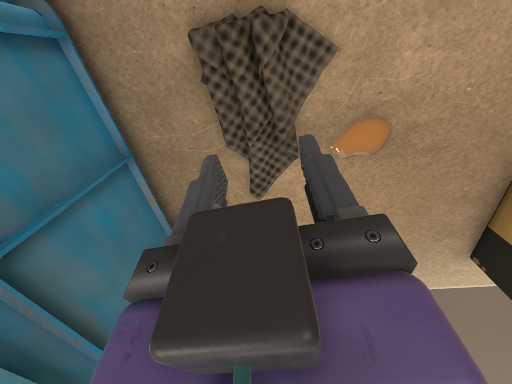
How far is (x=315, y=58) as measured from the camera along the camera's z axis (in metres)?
0.22

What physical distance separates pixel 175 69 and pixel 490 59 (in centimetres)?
34.0

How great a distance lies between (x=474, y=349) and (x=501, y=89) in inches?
59.95

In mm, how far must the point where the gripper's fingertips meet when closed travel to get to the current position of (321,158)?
53

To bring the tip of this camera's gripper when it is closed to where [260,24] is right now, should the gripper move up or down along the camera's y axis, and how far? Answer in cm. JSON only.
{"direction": "up", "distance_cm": 12.5}

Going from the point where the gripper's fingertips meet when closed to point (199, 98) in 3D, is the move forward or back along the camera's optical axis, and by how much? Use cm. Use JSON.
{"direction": "forward", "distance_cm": 8.5}

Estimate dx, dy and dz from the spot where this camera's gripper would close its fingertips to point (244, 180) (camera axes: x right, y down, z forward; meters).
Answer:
(-0.021, 0.007, 0.145)

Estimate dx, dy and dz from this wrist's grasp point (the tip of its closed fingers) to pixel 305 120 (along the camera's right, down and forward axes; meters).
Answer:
(0.059, -0.065, 0.096)

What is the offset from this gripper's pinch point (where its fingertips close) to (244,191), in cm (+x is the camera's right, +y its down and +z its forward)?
(-2.1, 2.4, 15.5)

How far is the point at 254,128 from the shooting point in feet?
0.79

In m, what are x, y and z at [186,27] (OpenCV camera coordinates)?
(-0.071, -0.168, 0.205)

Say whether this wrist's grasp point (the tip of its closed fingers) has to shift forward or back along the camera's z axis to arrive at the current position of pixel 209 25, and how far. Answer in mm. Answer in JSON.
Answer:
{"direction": "forward", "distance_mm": 37}

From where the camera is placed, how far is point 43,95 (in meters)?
0.18

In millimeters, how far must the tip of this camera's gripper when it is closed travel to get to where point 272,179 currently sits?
140

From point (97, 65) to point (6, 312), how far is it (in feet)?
0.79

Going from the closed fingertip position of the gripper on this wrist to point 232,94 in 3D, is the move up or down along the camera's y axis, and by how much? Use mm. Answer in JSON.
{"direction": "up", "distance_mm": 87}

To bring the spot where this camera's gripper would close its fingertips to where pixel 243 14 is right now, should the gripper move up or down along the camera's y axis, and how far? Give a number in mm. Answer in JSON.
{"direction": "up", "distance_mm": 151}

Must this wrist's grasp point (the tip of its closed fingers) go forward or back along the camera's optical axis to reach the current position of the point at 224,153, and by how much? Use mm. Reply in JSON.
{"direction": "forward", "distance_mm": 122}

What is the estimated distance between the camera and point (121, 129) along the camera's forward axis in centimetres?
26.3

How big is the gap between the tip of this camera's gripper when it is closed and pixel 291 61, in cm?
13.5
